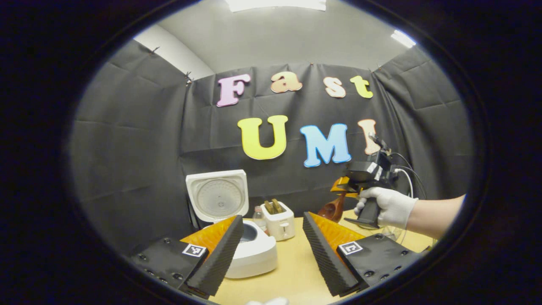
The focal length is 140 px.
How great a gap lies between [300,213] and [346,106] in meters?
1.019

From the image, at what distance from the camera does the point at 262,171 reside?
3.031 feet

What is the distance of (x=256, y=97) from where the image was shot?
3.156 ft

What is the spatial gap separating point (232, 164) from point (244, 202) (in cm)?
41.2

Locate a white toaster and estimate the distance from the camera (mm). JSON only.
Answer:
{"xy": [277, 220], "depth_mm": 544}

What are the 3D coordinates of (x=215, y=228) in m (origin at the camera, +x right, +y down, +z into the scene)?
(-0.053, 0.080, 0.105)

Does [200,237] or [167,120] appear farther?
[167,120]

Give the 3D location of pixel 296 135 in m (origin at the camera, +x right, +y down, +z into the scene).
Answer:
(0.180, -0.162, 0.930)

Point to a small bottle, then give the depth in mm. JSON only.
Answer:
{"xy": [258, 216], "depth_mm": 582}

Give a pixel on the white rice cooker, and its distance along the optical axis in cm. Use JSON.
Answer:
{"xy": [254, 253], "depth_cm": 28.0}

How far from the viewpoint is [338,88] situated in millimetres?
930

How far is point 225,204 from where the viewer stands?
0.542 meters

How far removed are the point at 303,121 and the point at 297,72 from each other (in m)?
0.544

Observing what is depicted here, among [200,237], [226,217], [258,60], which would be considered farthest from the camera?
[258,60]

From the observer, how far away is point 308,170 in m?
0.909

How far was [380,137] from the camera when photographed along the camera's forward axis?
33.63 inches

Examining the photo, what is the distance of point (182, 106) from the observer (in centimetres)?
95.0

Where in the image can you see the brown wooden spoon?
(332, 209)

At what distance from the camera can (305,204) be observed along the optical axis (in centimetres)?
89.7

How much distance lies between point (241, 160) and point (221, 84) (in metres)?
0.803
